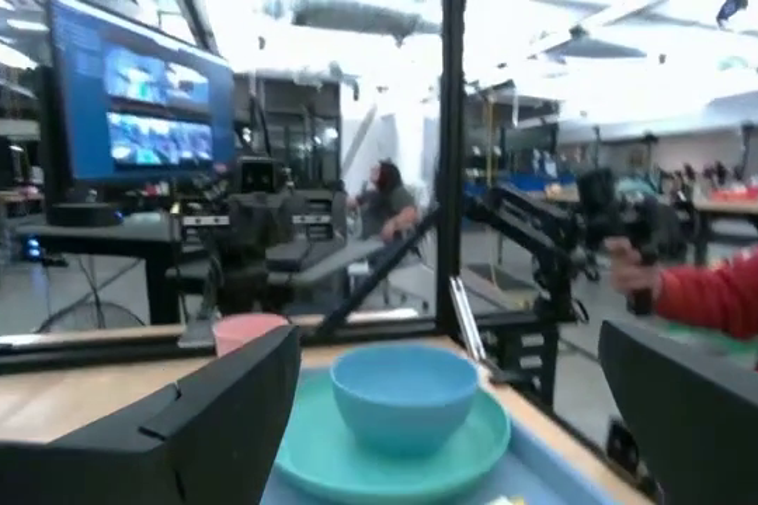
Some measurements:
Query: Can you tell me the distance from the gripper's fingers to the round teal plastic plate at (346, 474)? (Unit: cm) Number only.
Result: 35.0
Query: Robot, is the light-blue plastic bowl at (404, 385) under 20 cm from your finger tips? Yes or no?
Result: No.
